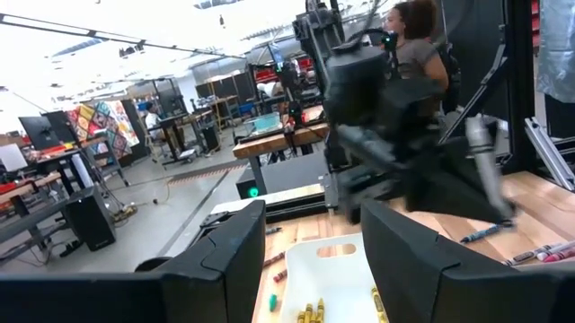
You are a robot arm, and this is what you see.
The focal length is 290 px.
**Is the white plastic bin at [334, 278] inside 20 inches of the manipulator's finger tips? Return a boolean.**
true

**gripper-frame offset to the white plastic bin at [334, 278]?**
2.2 inches right, 9.7 inches down, 9.6 inches forward

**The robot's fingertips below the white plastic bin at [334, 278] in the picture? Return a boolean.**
false

